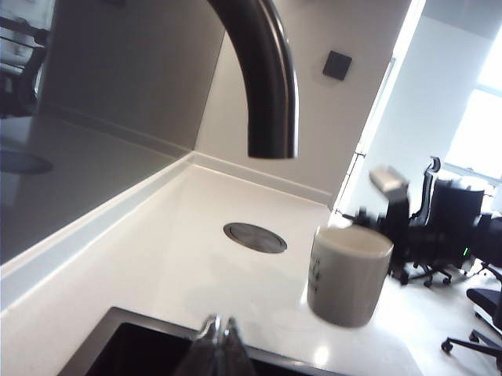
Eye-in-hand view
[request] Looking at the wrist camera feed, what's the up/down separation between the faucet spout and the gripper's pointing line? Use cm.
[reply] 4.8 up
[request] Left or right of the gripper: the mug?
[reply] right
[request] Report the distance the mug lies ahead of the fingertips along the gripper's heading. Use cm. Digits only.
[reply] 22.0
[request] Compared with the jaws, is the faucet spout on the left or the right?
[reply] right
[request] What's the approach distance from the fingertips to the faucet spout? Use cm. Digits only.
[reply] 8.5
